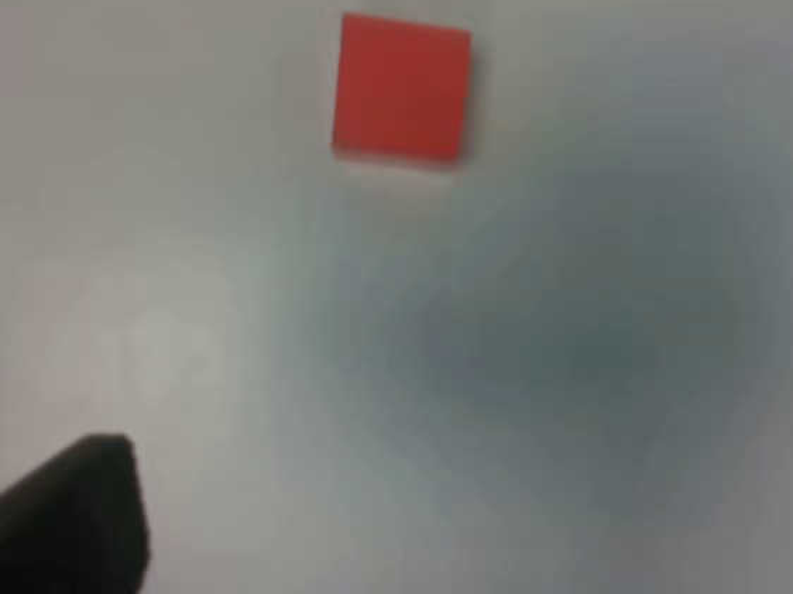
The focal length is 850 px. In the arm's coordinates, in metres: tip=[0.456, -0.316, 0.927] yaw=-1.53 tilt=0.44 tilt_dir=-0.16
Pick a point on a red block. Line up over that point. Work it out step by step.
Red block: pixel (402, 71)
Spot straight below the gripper: (414, 364)
Offset right in the image ≈ -0.005 m
Offset up in the image ≈ 0.095 m
Image right, in the arm's axes = (cos(yaw), sin(yaw)) = (cos(-1.53), sin(-1.53)) = (0.041, -0.999)
Image up, in the arm's axes = (-sin(yaw), cos(yaw)) = (0.999, 0.041)
Move = offset right × image right + offset up × image up = -0.005 × (0.041, -0.999) + 0.095 × (0.999, 0.041) = (0.095, 0.009) m
Goal = tip + move = (0.456, -0.316) + (0.095, 0.009) = (0.551, -0.307) m
Length of the move = √(0.095² + 0.009²) = 0.095 m
Lined up before moving (within 0.02 m)? 0.095 ≥ 0.02, so no
